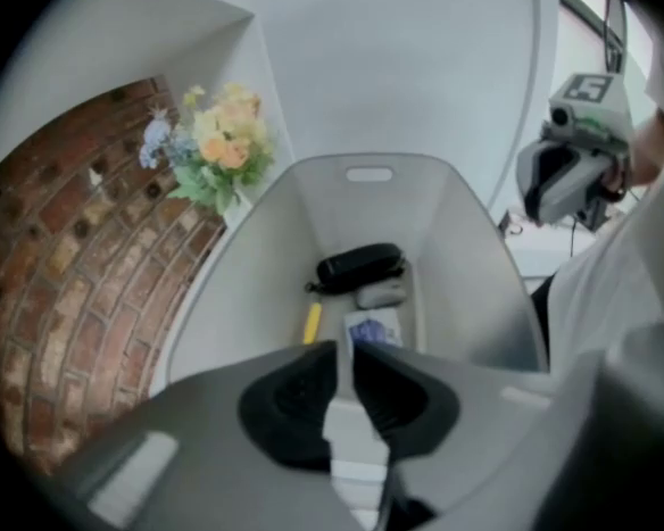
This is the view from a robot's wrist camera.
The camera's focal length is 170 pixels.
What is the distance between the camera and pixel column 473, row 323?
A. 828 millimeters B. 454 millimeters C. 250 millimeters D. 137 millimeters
D

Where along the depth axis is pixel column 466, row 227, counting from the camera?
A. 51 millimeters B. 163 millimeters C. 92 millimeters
B

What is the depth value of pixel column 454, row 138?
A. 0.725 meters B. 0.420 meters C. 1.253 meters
B

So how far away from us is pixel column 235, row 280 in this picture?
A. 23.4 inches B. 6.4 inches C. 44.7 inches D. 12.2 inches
B

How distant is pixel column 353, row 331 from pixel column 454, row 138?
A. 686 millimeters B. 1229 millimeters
A

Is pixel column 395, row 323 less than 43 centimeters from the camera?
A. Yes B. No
A

